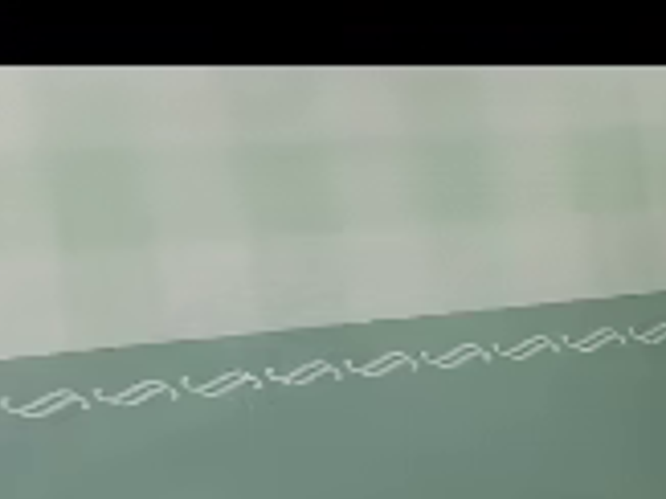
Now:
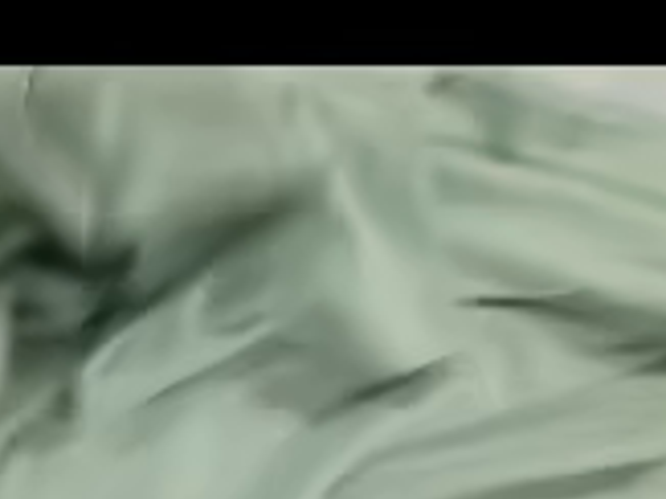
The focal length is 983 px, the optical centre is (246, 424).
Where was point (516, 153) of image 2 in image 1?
out of view
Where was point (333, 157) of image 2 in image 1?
out of view
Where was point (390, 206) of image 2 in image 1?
out of view
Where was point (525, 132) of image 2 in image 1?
out of view
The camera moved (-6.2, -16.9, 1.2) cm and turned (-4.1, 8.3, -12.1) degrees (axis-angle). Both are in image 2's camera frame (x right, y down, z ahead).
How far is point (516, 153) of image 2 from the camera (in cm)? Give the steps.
Match in image 1: out of view, so can't triangulate
Depth ~ 40.9 cm
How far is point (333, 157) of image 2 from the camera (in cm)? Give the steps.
Match in image 1: out of view, so can't triangulate
Depth ~ 37.1 cm
